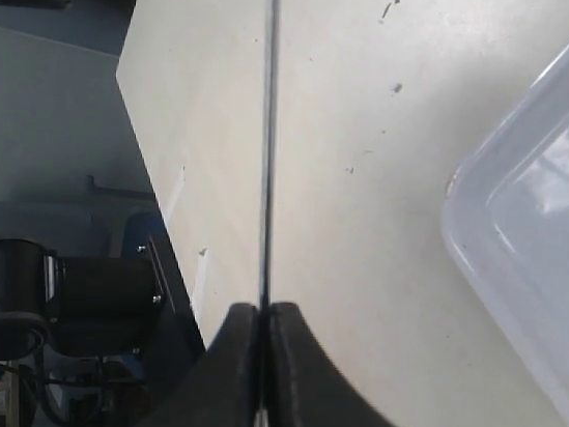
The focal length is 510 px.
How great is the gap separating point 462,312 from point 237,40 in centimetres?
31.9

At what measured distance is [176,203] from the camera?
1.728 ft

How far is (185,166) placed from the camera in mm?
520

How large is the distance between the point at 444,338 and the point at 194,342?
26.3 cm

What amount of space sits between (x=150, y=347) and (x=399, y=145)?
1.091 ft

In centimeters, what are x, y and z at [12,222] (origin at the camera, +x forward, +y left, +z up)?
(151.7, 81.4, -2.6)

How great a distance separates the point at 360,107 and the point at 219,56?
22.5 cm

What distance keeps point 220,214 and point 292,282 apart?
126 millimetres

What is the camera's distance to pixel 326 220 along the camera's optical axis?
317mm

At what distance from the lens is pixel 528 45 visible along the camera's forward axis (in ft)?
0.72

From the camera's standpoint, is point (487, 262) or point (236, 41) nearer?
point (487, 262)

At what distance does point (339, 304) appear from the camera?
0.30 meters

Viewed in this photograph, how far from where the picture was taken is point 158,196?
1.893ft

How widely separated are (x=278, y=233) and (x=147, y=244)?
8.24 inches

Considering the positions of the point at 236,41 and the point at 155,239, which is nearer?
the point at 236,41

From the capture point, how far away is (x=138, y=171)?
1555 mm

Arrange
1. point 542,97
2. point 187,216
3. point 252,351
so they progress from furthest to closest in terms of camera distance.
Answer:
point 187,216, point 542,97, point 252,351

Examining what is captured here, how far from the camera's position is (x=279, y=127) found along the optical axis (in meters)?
0.38

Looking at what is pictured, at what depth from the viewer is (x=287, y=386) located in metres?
0.08

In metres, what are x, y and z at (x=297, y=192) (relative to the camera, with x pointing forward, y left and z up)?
(0.347, -0.009, 0.014)

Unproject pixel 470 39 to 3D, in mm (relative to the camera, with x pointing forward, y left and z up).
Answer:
(243, -87, 82)

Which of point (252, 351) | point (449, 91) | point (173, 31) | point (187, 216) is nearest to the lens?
point (252, 351)

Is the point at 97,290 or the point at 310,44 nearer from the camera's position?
the point at 310,44
